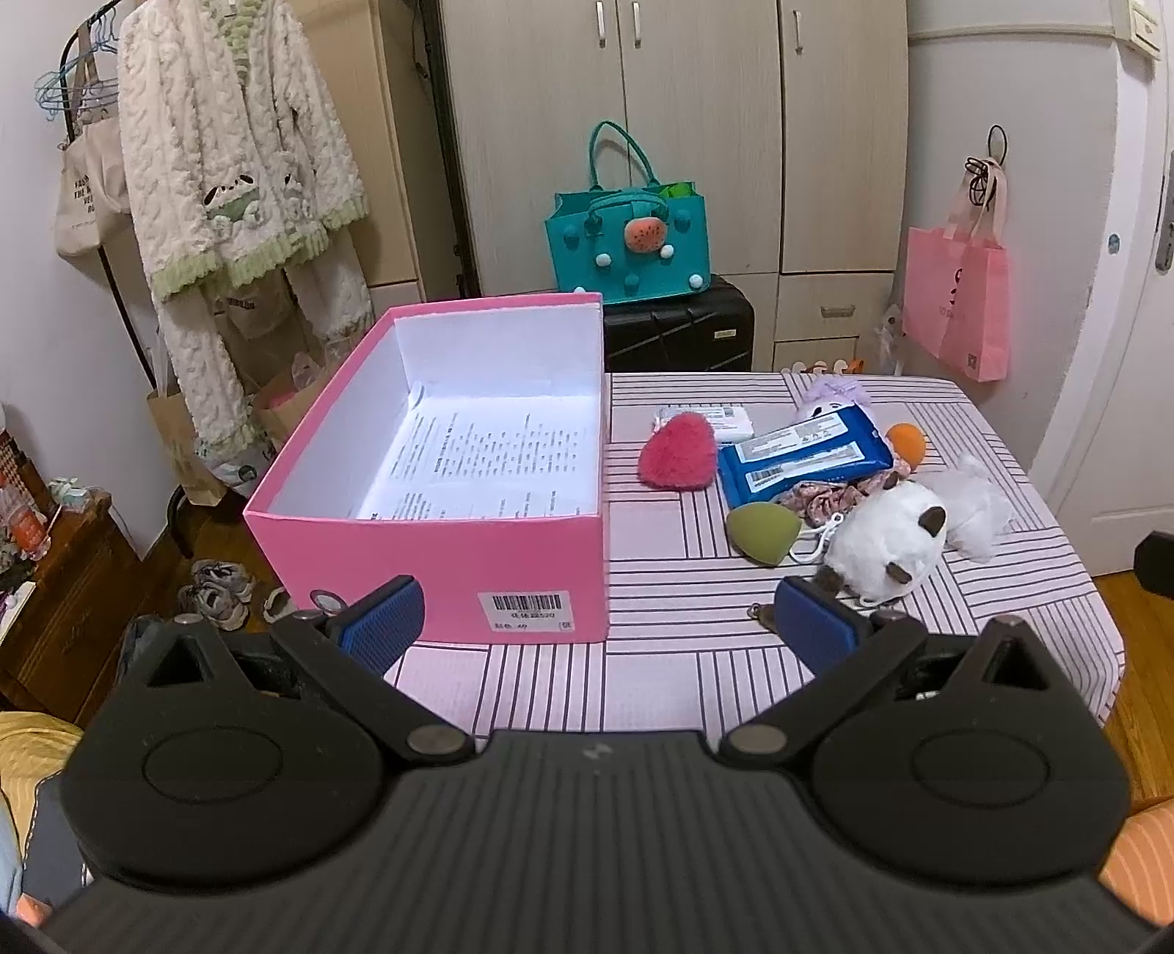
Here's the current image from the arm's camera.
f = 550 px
Q1. how far away is the red fluffy heart at (679, 461) from the camera in this shot
[inches] Just the number.
A1. 15.8

Q2. Please compare the pink bag at (958, 309) and the open pink box at (441, 558) and say which is nearer to the camera.
A2. open pink box

Q3. In terms of distance to the camera, which is greater: the orange ball at (905, 441) or the teal bag at (632, 235)?
A3. teal bag

Q4. 5 in of clearance, enough for the red fluffy heart at (679, 461)?
A4. yes

Q5. How far away from the viewer does the striped table at (698, 661) sit, in inches? Just the number.
A5. 11.6

Q6. Is the black suitcase at (679, 331) nearer to the camera than the blue wipes pack at (804, 457), or the other way round?
A6. blue wipes pack

